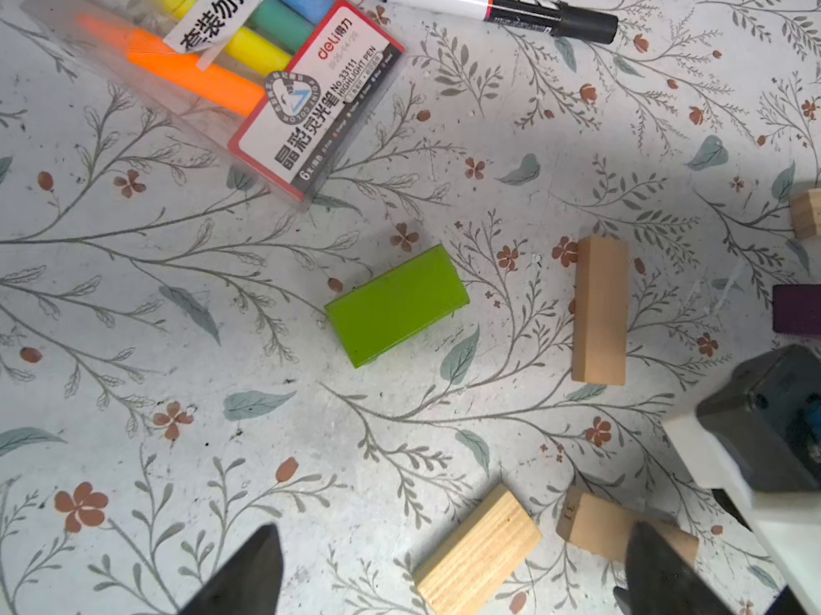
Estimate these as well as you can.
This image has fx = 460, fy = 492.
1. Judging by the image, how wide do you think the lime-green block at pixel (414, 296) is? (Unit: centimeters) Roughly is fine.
It measures about 3 cm.
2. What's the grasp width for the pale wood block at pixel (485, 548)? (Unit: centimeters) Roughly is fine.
It's about 3 cm across.
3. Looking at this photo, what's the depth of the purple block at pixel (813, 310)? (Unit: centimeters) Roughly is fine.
Depth: 28 cm.
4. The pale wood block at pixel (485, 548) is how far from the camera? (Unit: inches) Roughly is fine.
Roughly 9 in from the viewpoint.
